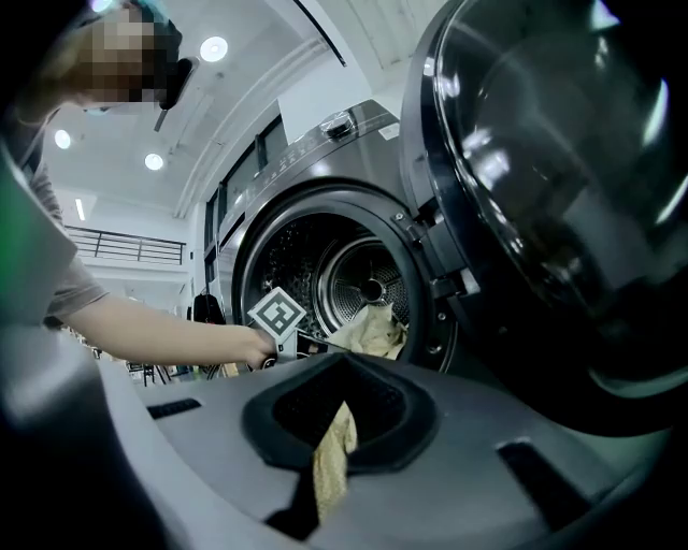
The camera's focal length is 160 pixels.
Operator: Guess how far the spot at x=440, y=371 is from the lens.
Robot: Close to 17.3 cm.
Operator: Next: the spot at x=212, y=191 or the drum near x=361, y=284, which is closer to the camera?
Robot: The drum near x=361, y=284 is nearer.
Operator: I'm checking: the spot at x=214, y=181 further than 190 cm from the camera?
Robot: Yes
